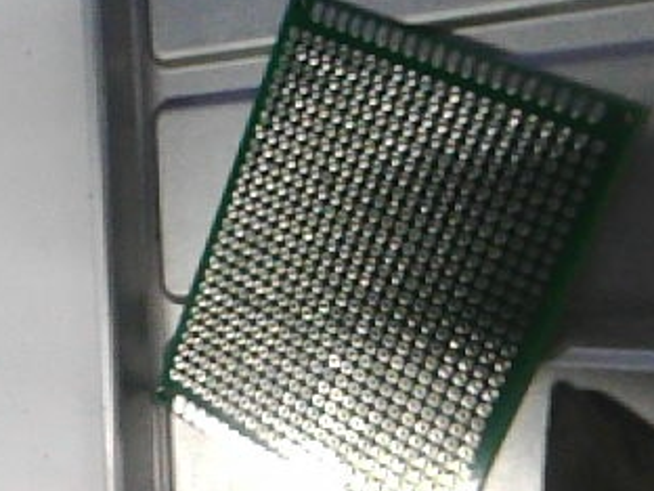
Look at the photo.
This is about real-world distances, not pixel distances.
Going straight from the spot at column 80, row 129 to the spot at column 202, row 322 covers 1.9 inches.
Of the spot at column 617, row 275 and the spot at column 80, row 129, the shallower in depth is the spot at column 617, row 275.
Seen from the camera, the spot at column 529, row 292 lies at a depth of 6.3 inches.
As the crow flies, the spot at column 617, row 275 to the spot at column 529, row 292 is 0.5 inches.
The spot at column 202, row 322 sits 7.4 inches from the camera.
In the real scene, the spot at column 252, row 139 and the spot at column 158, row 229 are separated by 1.1 inches, point to point.
